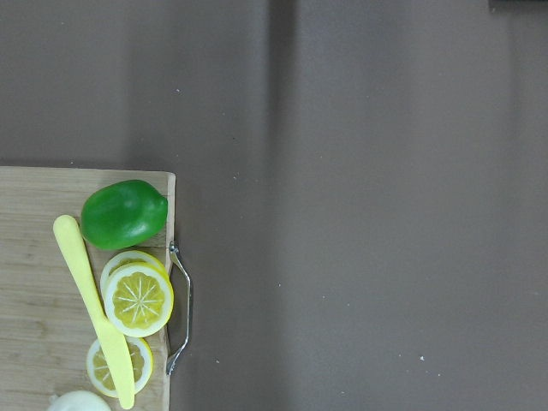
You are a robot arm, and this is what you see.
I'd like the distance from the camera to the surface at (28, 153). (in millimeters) 361mm
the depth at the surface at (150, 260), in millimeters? 329mm
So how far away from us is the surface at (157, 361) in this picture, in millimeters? 342mm
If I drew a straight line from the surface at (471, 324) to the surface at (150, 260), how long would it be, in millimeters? 275mm
